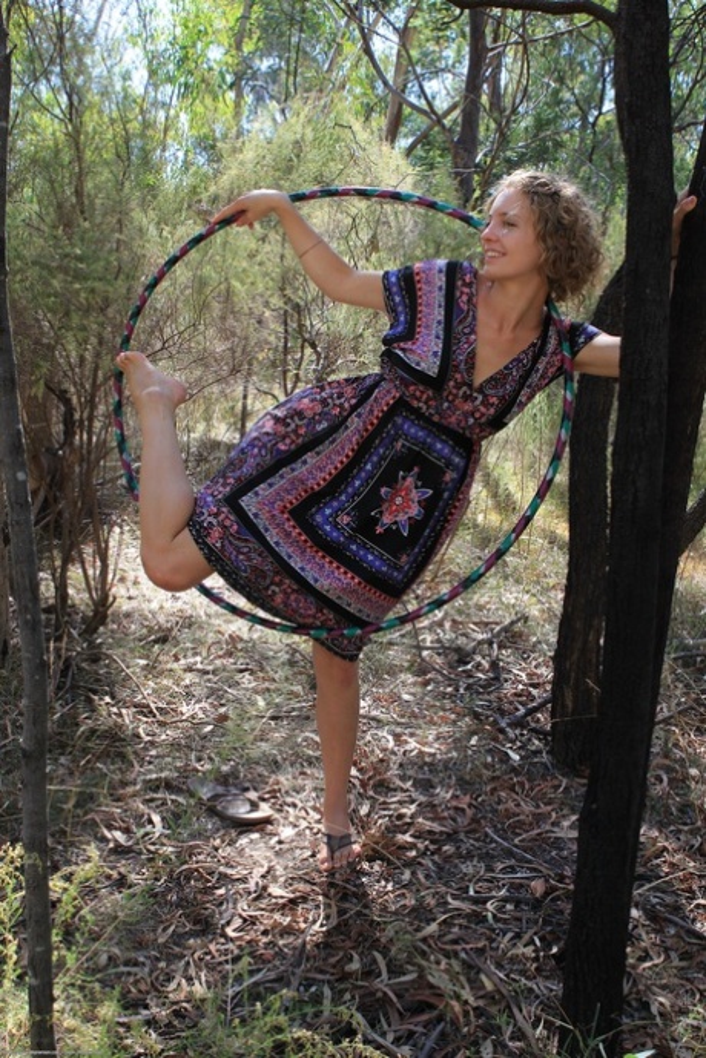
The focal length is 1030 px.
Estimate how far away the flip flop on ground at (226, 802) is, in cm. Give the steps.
Edges: (192, 792), (271, 810)
True size ≈ 25.8 cm
Size in the image = √((271 − 192)² + (810 − 792)²) = 81 px
Distance from the camera = focal length × true size / size in the image = 1030 × 25.8 / 81 = 328.1 cm
